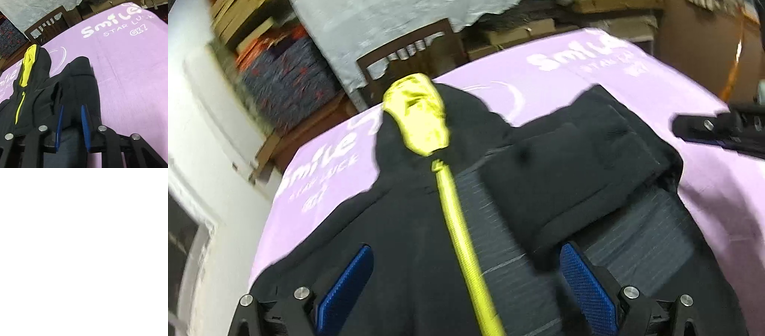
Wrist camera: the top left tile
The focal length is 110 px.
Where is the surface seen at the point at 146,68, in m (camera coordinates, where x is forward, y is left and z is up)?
(0.183, -0.119, 0.028)

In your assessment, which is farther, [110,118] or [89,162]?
[110,118]

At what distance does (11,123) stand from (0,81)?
437 mm

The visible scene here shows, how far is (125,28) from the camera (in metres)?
0.279

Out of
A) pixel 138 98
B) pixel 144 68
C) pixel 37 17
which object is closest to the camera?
pixel 138 98

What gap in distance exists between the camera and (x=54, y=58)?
0.360m

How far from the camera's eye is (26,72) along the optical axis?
1.141ft

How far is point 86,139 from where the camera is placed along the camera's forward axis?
76 mm

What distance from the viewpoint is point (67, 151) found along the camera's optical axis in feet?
0.459

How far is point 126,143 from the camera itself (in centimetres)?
6.9

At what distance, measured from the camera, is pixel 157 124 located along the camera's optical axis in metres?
0.123

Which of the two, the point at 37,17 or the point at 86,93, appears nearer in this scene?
the point at 86,93

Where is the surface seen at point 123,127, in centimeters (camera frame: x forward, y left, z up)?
(14.7, -5.9, -6.4)

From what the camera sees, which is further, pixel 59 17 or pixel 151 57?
pixel 59 17

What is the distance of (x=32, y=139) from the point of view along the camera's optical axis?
63mm

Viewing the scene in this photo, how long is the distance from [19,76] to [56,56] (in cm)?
16.6

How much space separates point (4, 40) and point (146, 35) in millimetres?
1480

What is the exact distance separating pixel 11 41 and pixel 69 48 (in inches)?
46.70

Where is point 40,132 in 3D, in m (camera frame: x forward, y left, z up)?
(0.070, 0.031, -0.036)

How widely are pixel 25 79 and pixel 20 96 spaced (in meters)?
0.064

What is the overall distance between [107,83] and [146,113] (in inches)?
3.69

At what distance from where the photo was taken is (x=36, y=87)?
0.282m

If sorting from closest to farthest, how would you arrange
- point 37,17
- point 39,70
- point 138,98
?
point 138,98 → point 39,70 → point 37,17
